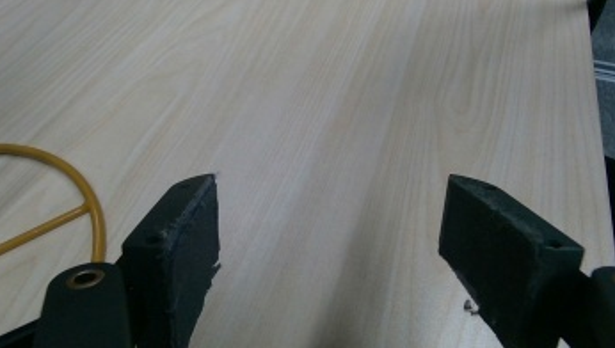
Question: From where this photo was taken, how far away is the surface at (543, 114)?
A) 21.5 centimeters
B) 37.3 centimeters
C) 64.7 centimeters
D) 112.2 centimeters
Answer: A

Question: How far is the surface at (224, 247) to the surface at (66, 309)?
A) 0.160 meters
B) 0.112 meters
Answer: B

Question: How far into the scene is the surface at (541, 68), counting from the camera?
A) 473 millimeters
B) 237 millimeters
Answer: B

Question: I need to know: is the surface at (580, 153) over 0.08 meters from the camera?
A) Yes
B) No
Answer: A

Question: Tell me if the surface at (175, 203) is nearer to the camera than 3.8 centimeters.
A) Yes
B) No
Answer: B

